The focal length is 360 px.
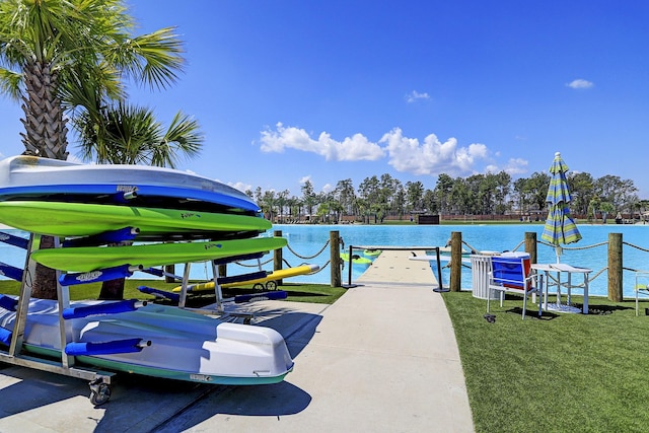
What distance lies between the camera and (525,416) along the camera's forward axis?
8.16ft

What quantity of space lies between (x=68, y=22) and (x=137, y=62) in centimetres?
137

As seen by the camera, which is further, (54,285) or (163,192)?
(54,285)

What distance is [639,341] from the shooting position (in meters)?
4.12

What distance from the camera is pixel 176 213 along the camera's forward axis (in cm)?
298

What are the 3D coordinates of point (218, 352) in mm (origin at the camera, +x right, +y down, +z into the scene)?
(-814, 1044, 2738)

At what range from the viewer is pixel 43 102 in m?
4.99

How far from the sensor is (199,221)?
3.12m

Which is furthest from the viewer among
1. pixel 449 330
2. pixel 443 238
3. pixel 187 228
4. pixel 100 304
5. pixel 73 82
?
pixel 443 238

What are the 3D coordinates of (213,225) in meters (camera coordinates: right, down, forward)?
(-1.01, 0.08, 3.24)

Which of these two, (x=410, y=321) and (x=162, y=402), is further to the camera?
(x=410, y=321)

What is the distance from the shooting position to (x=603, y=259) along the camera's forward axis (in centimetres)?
1695

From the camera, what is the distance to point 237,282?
17.5 ft

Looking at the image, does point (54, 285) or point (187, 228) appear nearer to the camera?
point (187, 228)

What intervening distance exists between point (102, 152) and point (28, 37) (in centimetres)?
219

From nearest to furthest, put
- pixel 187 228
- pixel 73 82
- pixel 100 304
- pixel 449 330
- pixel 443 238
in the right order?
pixel 100 304
pixel 187 228
pixel 449 330
pixel 73 82
pixel 443 238

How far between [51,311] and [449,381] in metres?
3.78

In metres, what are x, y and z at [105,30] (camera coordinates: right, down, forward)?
(-3.07, -2.61, 5.00)

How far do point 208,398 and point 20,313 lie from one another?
1.79 metres

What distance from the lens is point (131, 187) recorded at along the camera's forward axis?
2.86 m

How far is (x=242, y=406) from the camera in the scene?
267 cm

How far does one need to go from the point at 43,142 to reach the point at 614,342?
7.75 m

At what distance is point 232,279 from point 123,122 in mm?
3449
